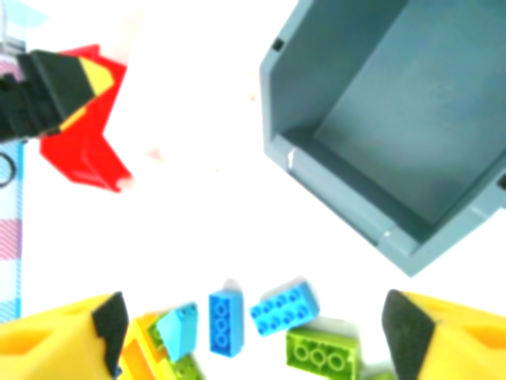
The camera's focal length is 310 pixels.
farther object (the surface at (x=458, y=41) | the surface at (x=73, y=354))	The surface at (x=458, y=41)
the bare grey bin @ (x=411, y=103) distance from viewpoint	25 cm
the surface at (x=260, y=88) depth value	21 cm
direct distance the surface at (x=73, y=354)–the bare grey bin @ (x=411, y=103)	27 cm
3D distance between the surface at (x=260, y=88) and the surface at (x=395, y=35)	14 cm
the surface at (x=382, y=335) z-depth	26 cm
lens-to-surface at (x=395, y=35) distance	26 cm
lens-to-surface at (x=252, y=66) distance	34 cm
